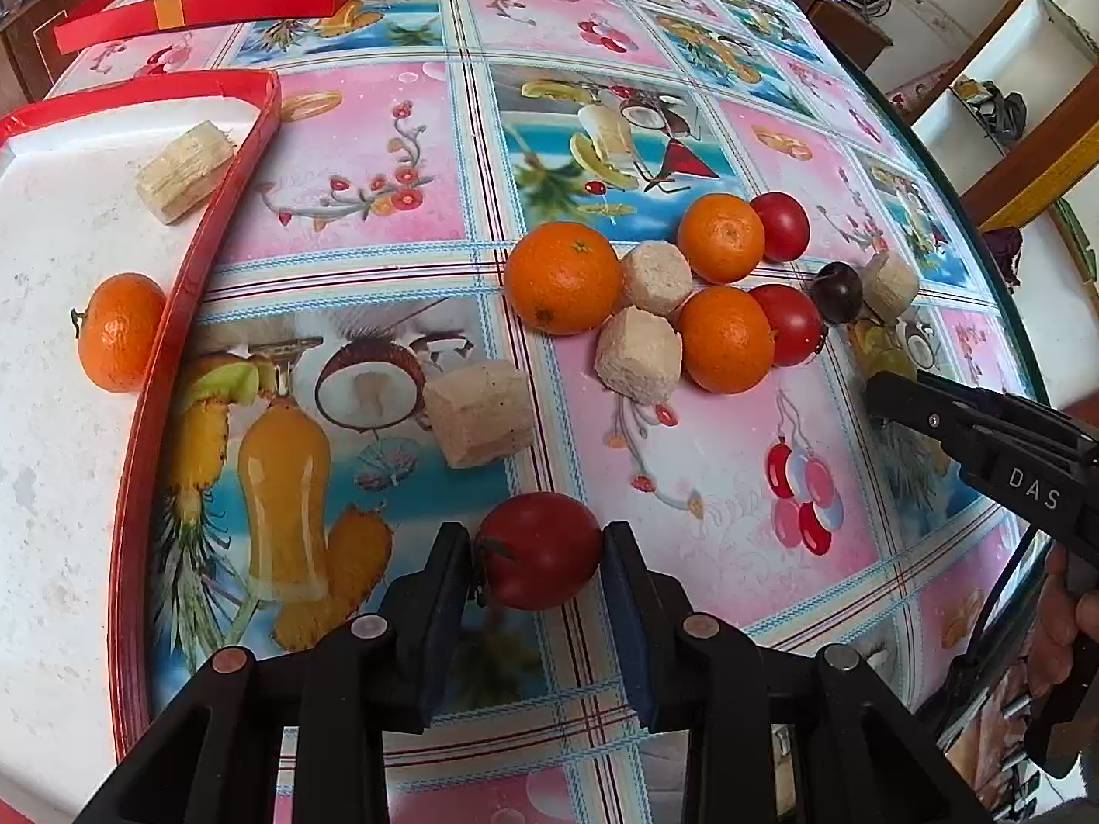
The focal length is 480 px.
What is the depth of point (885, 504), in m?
0.165
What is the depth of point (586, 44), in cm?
23.4
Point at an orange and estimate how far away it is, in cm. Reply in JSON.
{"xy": [563, 272], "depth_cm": 13.3}
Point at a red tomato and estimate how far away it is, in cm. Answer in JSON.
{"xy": [538, 545], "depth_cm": 10.6}
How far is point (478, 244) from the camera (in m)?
0.163
